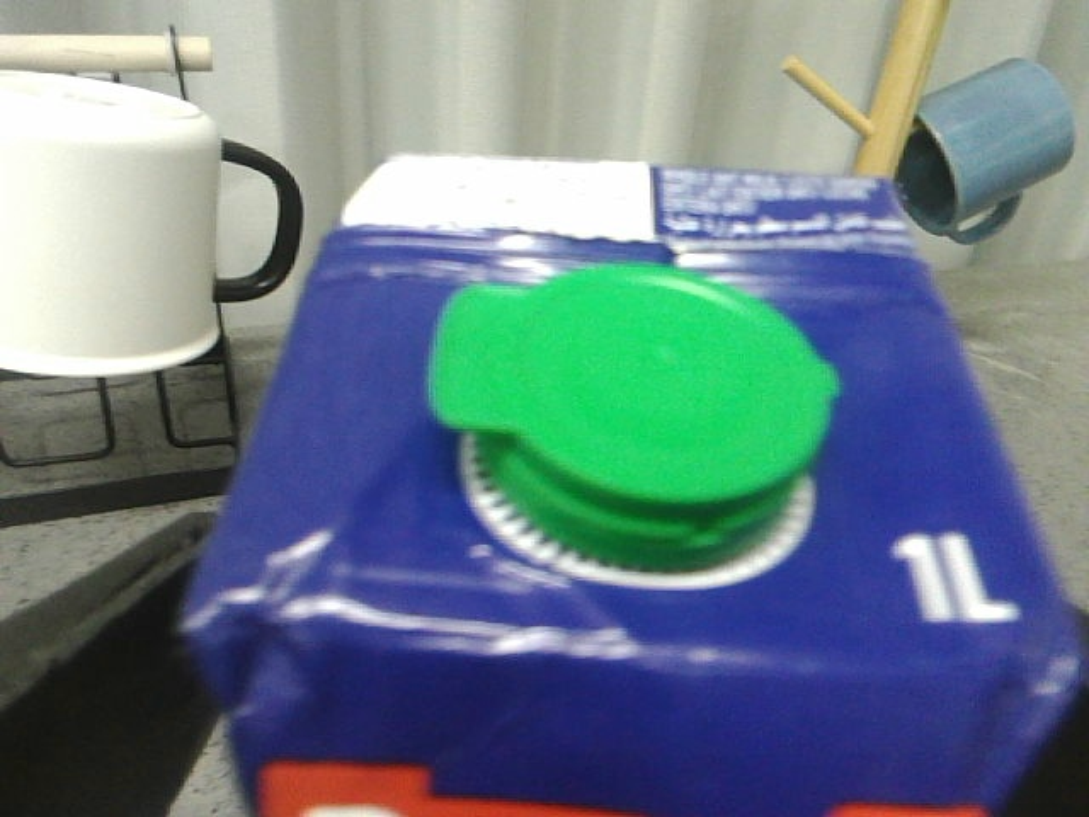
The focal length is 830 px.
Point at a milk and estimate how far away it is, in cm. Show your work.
Position in the image: (630, 577)
Opposite edges: (232, 485), (1016, 485)
Apparent size = 1016 - 232 = 784 px
Real size ≈ 6.7 cm
Depth = focal length × real size / apparent size = 830 × 6.7 / 784 = 7.1 cm
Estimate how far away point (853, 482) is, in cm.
7.3
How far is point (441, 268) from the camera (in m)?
0.09
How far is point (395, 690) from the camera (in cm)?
6.3
